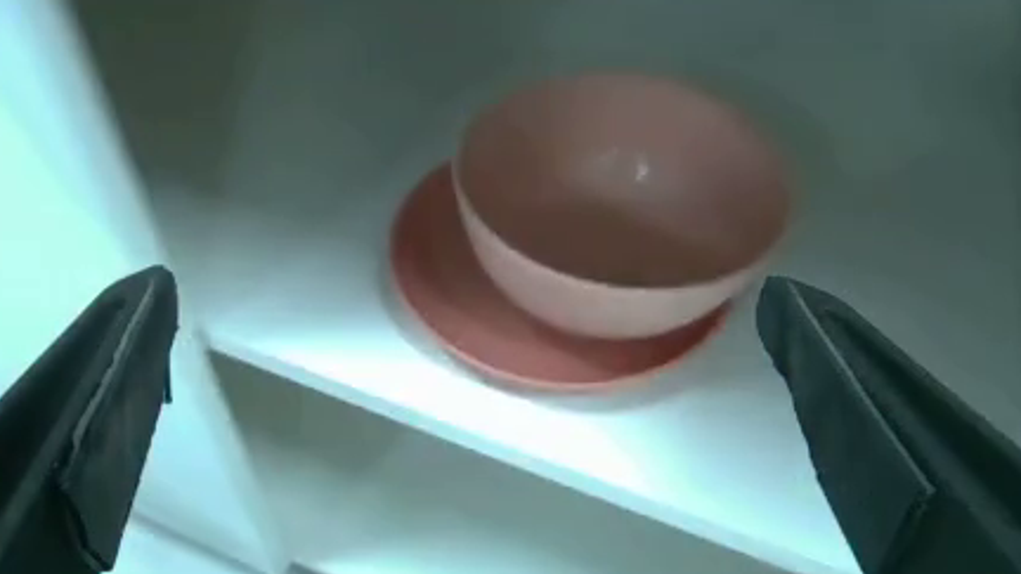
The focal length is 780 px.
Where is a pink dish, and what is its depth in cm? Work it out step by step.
Position in the image: (620, 183)
Opposite edges: (470, 240), (780, 163)
Apparent size = √((780 - 470)² + (240 - 163)²) = 319 px
True size ≈ 14.3 cm
Distance = focal length × true size / apparent size = 780 × 14.3 / 319 = 35.0 cm
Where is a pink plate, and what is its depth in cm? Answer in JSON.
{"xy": [530, 355], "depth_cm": 34.1}
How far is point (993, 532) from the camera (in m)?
0.07
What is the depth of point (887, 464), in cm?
9.0
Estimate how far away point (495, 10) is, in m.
0.56
